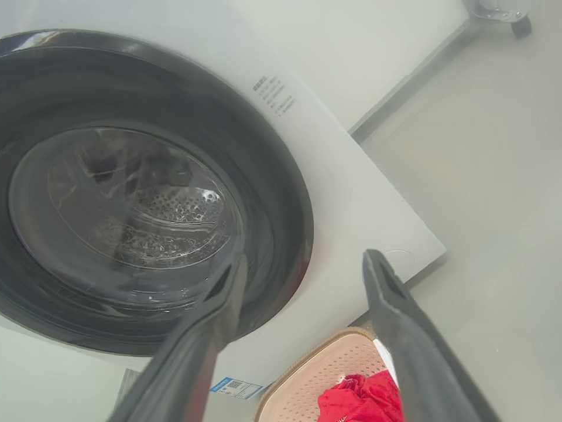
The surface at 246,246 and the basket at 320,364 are twenty-six centimetres apart.
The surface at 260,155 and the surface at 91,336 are thirty-seven centimetres apart.
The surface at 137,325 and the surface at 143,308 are three centimetres apart.
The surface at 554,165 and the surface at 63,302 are seventy-eight centimetres apart.
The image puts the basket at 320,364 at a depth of forty-eight centimetres.
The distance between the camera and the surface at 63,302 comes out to forty-one centimetres.
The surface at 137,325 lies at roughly forty-five centimetres from the camera.
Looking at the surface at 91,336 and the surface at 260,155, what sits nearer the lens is the surface at 260,155.
